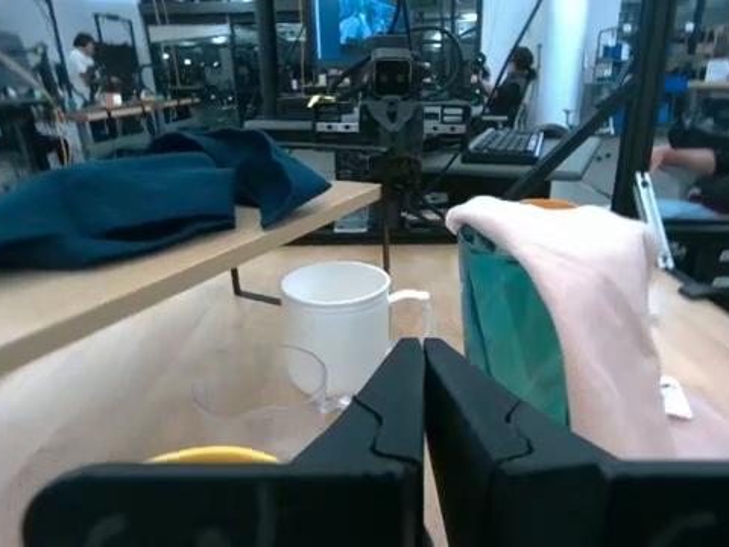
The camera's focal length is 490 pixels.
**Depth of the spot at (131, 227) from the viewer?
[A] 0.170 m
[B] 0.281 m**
B

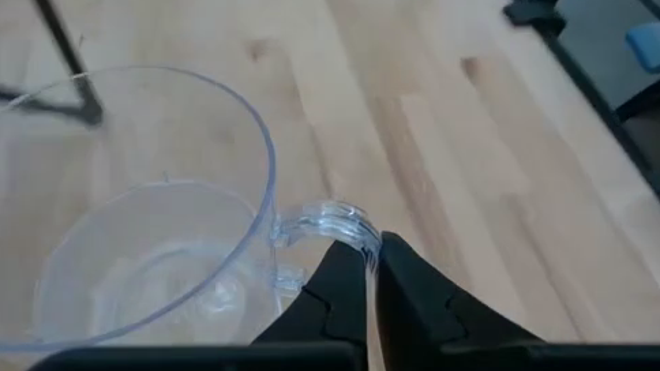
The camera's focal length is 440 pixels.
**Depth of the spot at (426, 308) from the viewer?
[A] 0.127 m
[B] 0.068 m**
B

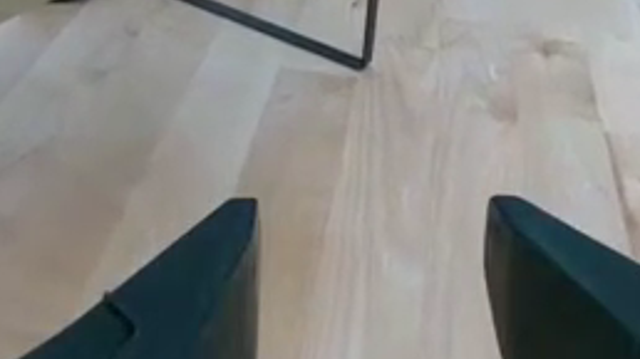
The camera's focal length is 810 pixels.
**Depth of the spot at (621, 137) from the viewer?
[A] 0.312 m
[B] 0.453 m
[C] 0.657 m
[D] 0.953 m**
B

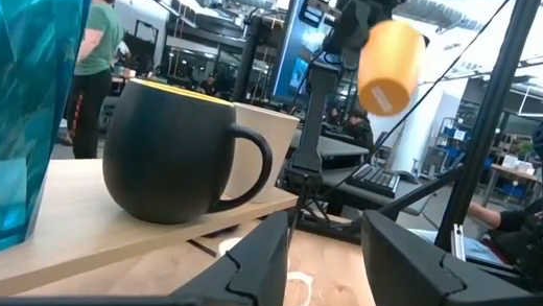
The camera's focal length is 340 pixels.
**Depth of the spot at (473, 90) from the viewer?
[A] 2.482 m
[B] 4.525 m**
B

